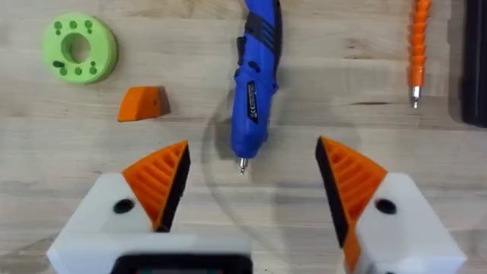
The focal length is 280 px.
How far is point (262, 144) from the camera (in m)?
0.385
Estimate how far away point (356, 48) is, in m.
0.369
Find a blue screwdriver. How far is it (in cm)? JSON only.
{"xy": [259, 45], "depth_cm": 33.3}
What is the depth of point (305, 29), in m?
0.367
